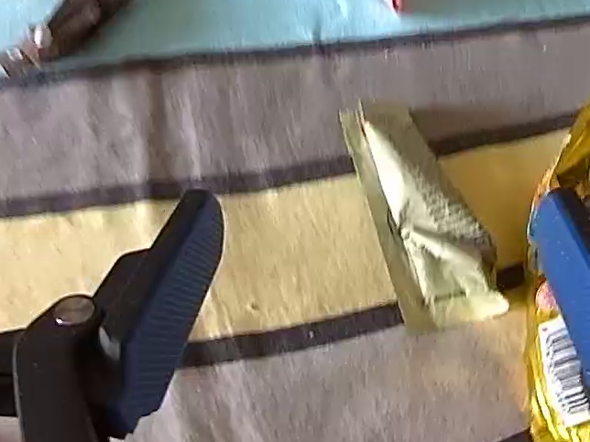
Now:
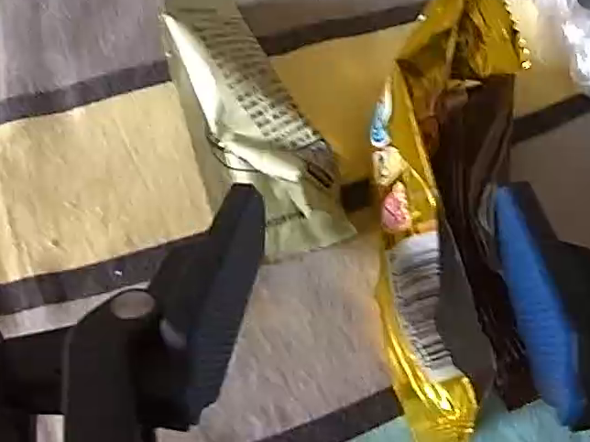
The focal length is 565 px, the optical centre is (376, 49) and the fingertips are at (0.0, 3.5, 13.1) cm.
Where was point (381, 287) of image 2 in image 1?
[530, 352]
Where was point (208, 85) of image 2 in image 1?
[396, 183]
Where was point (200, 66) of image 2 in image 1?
[391, 167]
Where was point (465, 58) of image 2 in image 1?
out of view
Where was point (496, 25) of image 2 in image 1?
out of view
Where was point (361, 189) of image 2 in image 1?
[514, 273]
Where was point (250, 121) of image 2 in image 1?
[429, 215]
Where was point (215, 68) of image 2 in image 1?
[405, 170]
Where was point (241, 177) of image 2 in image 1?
[417, 260]
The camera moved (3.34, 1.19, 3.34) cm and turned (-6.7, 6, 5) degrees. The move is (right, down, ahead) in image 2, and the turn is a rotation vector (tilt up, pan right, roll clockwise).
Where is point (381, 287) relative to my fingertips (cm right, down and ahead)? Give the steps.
In image 1: (530, 352)
Lens distortion: too large to triangulate
Depth by eye ≈ 11.9 cm
Right of the camera ≈ 0.1 cm
Down from the camera ≈ 5.4 cm
Offset = (right, down, depth) - fingertips = (0.1, 5.4, 11.9) - (0.0, 3.5, 13.1) = (0.1, 1.9, -1.2) cm
If I closed now, would that point be between the fingertips? maybe
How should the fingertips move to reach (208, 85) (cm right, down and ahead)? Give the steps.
In image 1: (396, 183)
Lens distortion: small
Corrected for the turn = (396, 183) rotated by (6.7, -6, -5) degrees = (346, 115)
Disparity in x = 346 - 208 = 138 px
Pixels from centre = 346 - 376 = -30 px
Depth = (focal length × move right - pixels from centre × move ahead) / disparity = (565 × 3.34 - (-30) × 3.34) / 138 = (1887.1 - (-100.2)) / 138 = 1987.3 / 138 = 14.4 cm
Right of the camera = (x - centre x) × depth / focal length = (208 - 376) × 14.4 / 565 = -4.3 cm
Down from the camera = (y - centre y) × depth / focal length = (85 - 49) × 14.4 / 565 = 0.9 cm
Offset = (right, down, depth) - fingertips = (-4.3, 0.9, 14.4) - (0.0, 3.5, 13.1) = (-4.3, -2.6, 1.3) cm
If I closed now, would that point be between the fingertips? no
